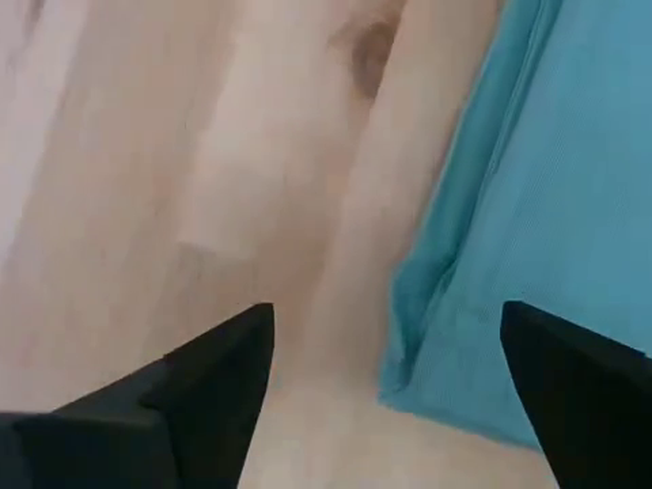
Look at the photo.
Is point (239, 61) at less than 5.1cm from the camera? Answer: no
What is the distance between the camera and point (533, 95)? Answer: 12.4cm
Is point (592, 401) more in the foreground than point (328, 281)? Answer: yes
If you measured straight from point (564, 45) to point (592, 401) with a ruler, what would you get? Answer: 10.3cm
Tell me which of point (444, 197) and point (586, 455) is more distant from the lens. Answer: point (444, 197)
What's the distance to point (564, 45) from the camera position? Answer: 12.4cm
